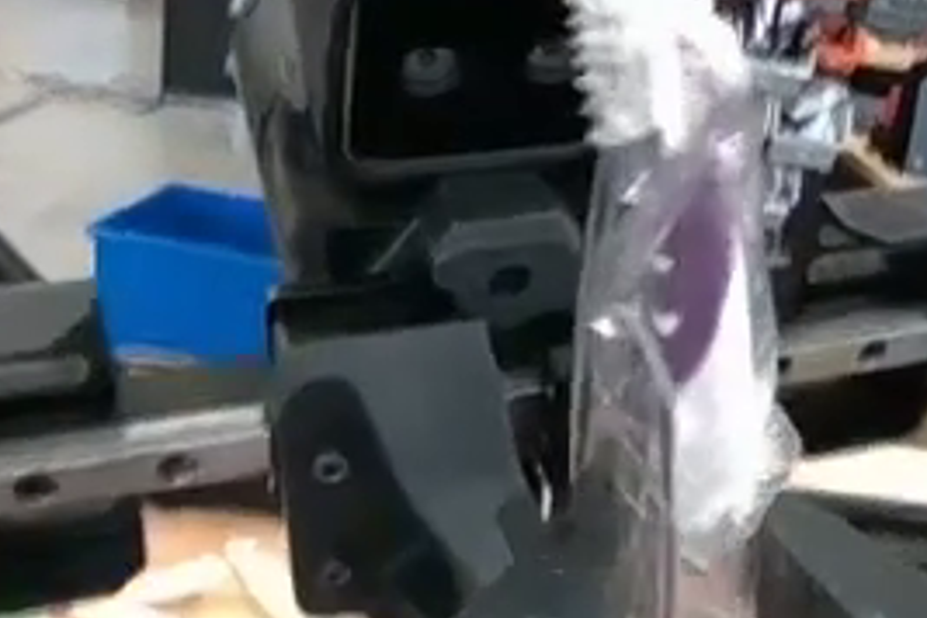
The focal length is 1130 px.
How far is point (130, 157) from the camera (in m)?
3.647
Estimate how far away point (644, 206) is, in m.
0.108
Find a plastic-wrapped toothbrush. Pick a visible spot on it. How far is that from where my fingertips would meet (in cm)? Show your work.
Where the fingertips would meet: pixel (683, 537), depth ≈ 10.9 cm
Plastic-wrapped toothbrush: pixel (682, 428), depth ≈ 10.8 cm
Ahead = object depth - fingertip depth = 10.8 - 10.9 = -0.1 cm
Right of the fingertips ≈ 0.0 cm
Down from the fingertips ≈ -1.1 cm
Straight-line distance = sqrt(ahead^2 + right^2 + down^2) = sqrt((-0.1)^2 + 0.0^2 + (-1.1)^2) = 1.1 cm
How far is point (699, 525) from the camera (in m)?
0.108
